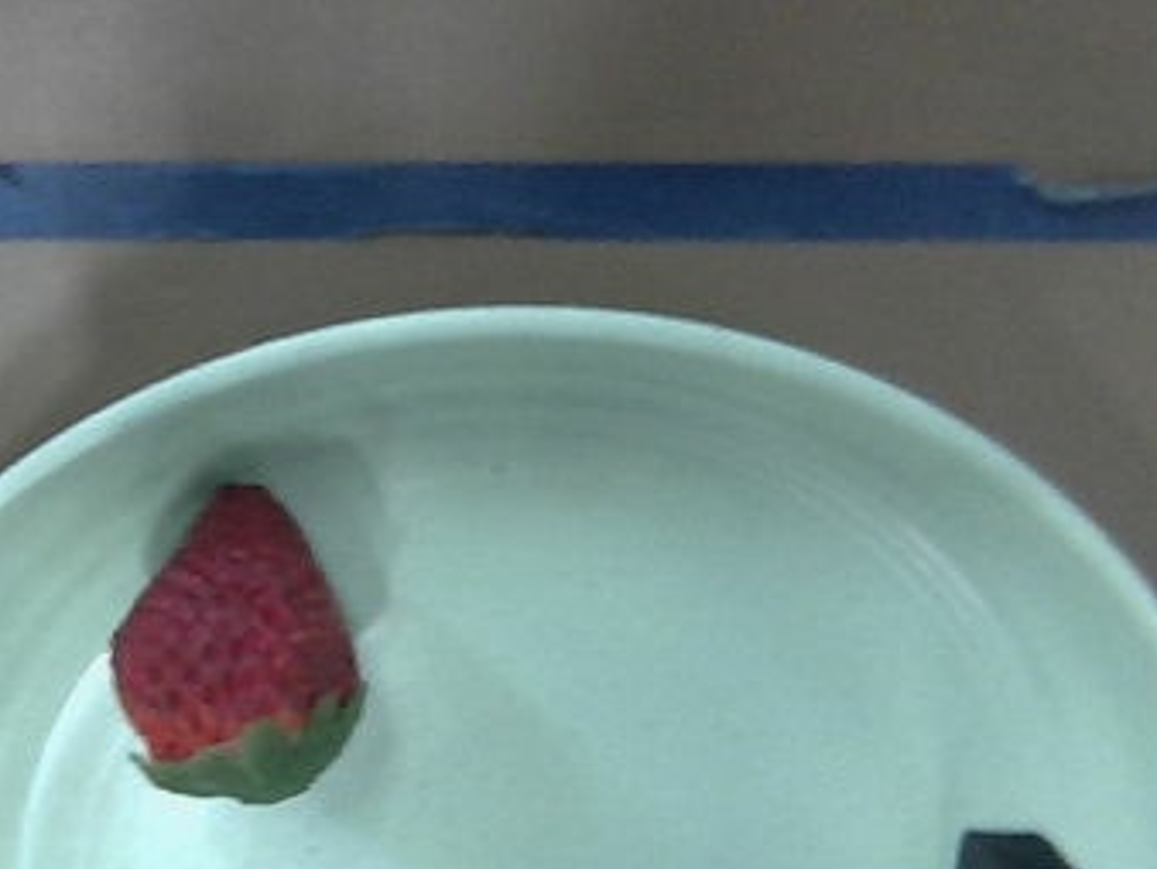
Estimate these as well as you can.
Input: What does the strawberry seen at (237, 679) measure across?
1) 2.8 centimeters 2) 4.8 centimeters 3) 1.7 centimeters 4) 8.3 centimeters
Output: 1)
